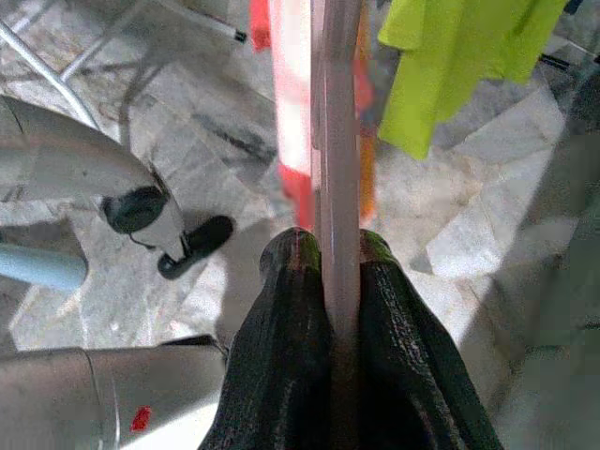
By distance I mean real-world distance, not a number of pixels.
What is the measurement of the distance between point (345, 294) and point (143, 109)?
100.6 centimetres

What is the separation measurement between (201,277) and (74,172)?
17.59 inches

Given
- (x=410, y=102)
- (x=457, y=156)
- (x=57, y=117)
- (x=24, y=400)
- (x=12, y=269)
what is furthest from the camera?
(x=457, y=156)

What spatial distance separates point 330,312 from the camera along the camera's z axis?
0.216 feet

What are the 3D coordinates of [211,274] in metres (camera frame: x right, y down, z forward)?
(-0.189, 0.110, 0.800)

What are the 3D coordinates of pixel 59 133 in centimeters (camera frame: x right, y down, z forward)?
(-23.6, -8.7, 36.6)

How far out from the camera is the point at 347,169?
7.2 cm

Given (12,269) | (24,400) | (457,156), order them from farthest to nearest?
(457,156) > (12,269) > (24,400)

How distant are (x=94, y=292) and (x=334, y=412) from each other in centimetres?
89.7

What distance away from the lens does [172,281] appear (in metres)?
0.806

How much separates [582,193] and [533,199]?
0.109 metres

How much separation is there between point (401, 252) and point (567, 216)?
0.373 meters

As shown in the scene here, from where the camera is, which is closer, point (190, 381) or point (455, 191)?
point (190, 381)

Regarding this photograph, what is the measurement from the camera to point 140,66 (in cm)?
98.4

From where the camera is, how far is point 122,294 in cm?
81.4

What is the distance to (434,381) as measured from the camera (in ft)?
0.184

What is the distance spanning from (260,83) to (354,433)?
955mm

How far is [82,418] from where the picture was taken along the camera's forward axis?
0.874ft

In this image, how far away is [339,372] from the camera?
2.52 inches

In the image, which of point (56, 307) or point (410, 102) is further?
point (56, 307)

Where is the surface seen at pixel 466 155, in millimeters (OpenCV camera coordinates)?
(378, -154, 861)

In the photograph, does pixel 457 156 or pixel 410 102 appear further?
pixel 457 156

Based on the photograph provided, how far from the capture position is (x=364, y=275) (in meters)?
0.070
